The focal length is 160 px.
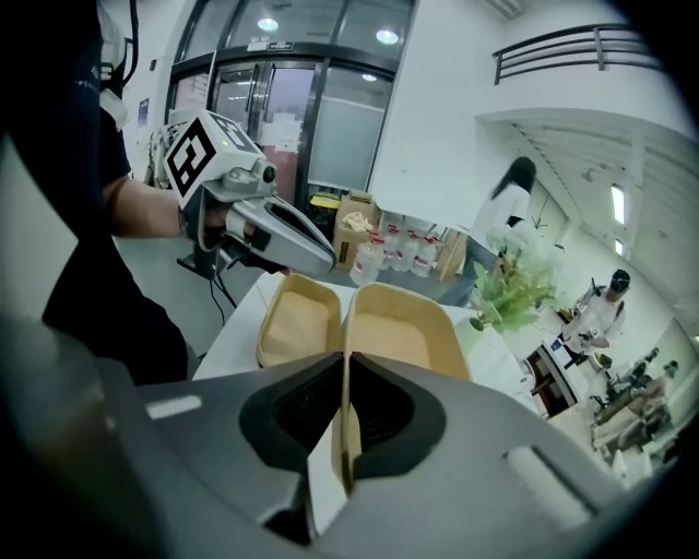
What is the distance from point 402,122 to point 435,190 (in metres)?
1.034

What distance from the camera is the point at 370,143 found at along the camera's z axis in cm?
199.3

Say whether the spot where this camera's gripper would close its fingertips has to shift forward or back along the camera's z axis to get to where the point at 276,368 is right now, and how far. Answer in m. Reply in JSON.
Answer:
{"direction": "back", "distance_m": 0.031}

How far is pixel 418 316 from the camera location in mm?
167

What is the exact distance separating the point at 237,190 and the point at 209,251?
0.205ft

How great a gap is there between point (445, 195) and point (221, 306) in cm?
306.9

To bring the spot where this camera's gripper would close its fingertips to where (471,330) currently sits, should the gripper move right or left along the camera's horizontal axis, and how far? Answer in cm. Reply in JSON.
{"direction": "right", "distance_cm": 19.5}

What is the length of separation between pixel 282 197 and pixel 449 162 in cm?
253.6

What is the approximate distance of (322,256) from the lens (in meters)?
0.149

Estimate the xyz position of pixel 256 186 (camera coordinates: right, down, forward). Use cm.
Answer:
(-9.2, -8.5, 13.8)

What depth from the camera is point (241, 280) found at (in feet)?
4.861

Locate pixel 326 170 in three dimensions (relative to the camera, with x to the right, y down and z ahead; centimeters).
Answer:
(-36.1, -151.8, 220.8)

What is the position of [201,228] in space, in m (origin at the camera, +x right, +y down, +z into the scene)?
(-0.123, -0.036, 0.106)

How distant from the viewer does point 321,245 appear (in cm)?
15.9

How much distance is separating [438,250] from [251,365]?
2.479 m

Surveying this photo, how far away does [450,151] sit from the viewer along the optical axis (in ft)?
5.820

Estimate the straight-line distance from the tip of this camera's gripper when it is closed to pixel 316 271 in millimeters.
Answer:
78

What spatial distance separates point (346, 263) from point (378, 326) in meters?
1.720

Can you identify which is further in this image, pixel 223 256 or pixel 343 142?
pixel 343 142

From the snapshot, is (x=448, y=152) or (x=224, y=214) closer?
(x=224, y=214)

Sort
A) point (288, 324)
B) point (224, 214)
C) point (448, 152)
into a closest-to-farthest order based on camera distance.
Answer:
1. point (224, 214)
2. point (288, 324)
3. point (448, 152)

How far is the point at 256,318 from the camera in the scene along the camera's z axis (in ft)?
0.966

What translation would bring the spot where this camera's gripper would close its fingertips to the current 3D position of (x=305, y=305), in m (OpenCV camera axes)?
(-0.083, 0.011, 0.212)

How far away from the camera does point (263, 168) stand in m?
0.137

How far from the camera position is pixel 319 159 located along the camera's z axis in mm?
2111

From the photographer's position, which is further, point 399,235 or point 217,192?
point 399,235

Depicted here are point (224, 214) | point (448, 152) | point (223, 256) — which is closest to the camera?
point (224, 214)
